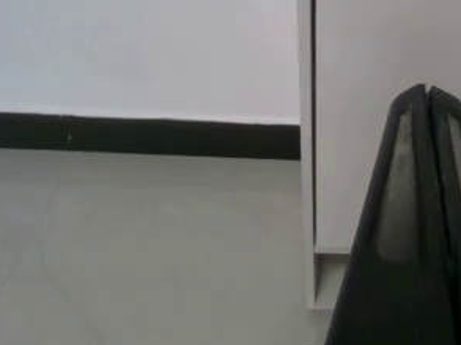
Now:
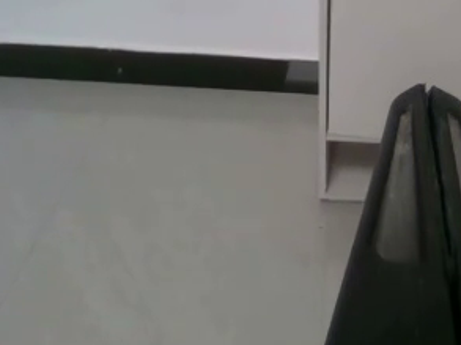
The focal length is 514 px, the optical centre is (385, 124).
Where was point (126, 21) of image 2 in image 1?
[75, 84]
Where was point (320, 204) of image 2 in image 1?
[308, 315]
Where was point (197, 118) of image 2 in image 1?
[162, 198]
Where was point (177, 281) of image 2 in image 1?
out of view
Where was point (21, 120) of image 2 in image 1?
out of view
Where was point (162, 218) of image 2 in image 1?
[113, 339]
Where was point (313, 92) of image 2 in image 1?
[301, 159]
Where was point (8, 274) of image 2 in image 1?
out of view
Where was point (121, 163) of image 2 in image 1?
[68, 260]
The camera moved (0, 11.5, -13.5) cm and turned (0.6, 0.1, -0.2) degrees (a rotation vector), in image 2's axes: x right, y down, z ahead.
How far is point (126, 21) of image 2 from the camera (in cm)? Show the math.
Match in image 1: (75, 84)
Lens distortion: small
With the camera's turn undone = (75, 84) rotated by (-0.6, -0.1, 0.2) degrees = (74, 88)
Shift in y = 88 - 21 = 67 px
Pixels from centre = 88 - 124 = -36 px
Depth = (focal length * move down - pixels from centre * move ahead) / shift = (514 * 11.5 - (-36) * (-13.5)) / 67 = (5911 - 486) / 67 = 5425 / 67 = 81.0 cm
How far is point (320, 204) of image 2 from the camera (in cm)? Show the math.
Match in image 1: (308, 315)
Lens distortion: small
With the camera's turn undone = (308, 315) rotated by (-0.6, -0.1, 0.2) degrees = (306, 321)
Shift in y = 321 - 204 = 117 px
Pixels from centre = 321 - 124 = 197 px
Depth = (focal length * move down - pixels from centre * move ahead) / shift = (514 * 11.5 - 197 * (-13.5)) / 117 = (5911 - (-2659.5)) / 117 = 8570.5 / 117 = 73.3 cm
